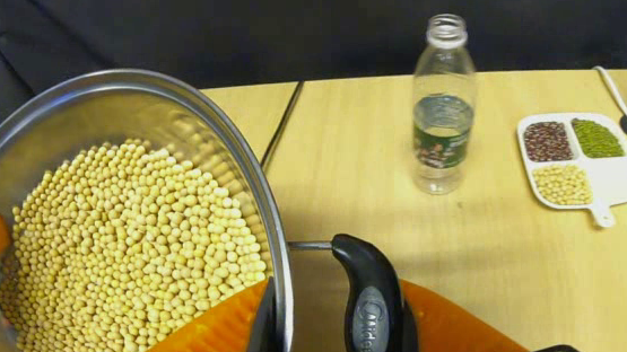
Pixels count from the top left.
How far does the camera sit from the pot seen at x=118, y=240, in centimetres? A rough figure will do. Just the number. 18
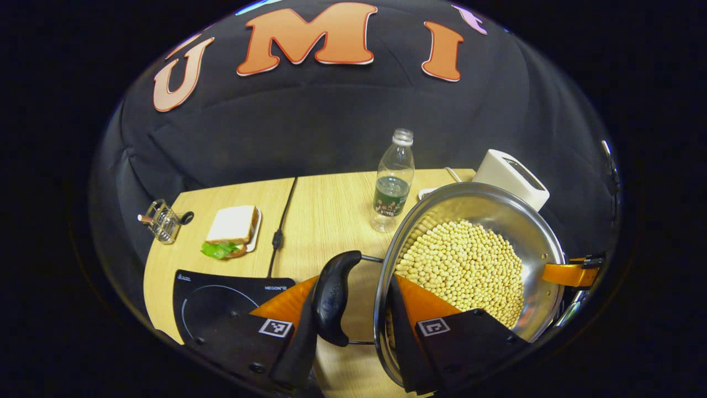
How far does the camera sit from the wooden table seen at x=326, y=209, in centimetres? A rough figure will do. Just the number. 38
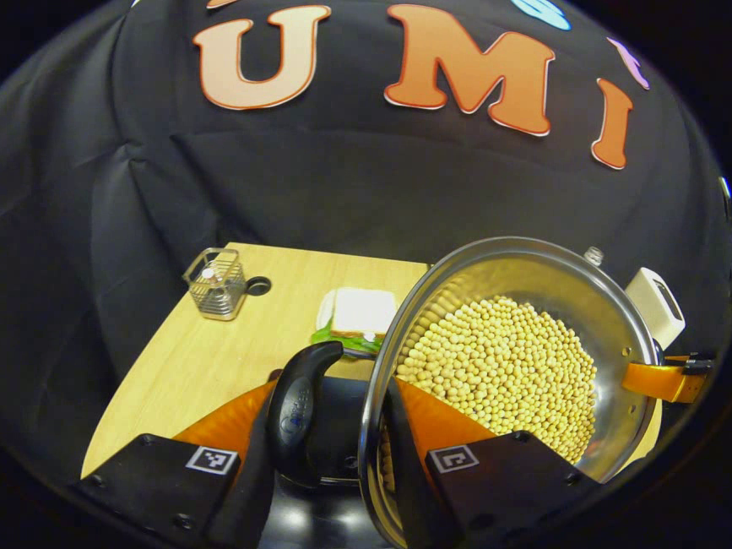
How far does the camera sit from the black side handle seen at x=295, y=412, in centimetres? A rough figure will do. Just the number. 10
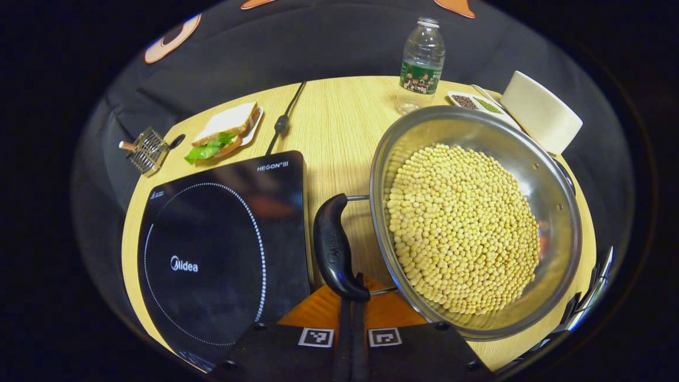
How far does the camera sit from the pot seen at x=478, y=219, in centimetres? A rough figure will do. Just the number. 15
